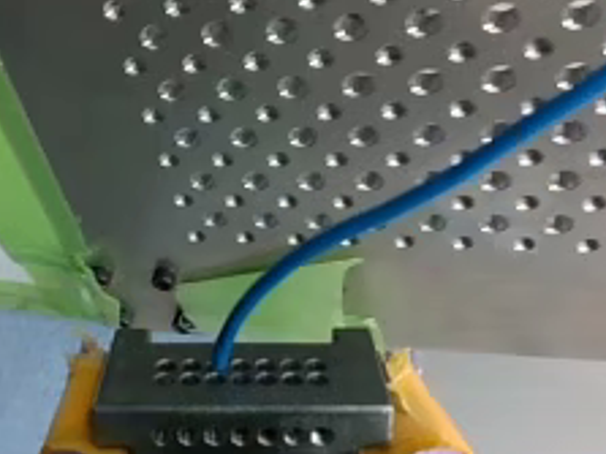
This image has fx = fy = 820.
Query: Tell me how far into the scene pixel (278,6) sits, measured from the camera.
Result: 24.3 cm
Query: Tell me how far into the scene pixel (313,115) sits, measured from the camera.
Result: 27.1 cm
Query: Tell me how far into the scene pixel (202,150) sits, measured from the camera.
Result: 29.1 cm
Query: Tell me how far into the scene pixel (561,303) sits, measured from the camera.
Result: 32.2 cm
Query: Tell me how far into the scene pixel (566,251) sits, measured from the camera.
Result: 30.1 cm
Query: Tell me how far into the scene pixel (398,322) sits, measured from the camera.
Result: 34.8 cm
